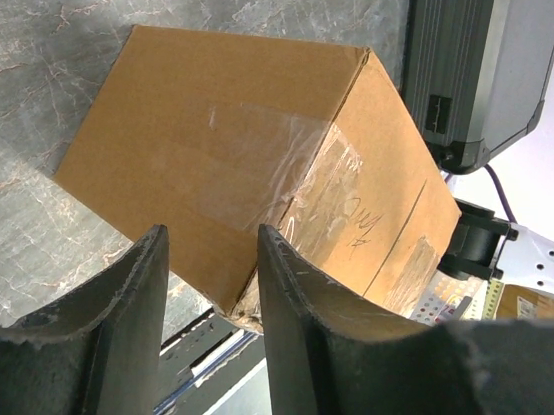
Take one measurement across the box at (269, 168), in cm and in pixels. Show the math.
Real size ≈ 23.8 cm
Endpoints: (105, 81), (438, 258)
Apparent size = sqrt((438 - 105)^2 + (258 - 81)^2) = 377 px
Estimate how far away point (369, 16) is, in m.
0.436
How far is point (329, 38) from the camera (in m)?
0.402
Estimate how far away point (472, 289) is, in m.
0.790
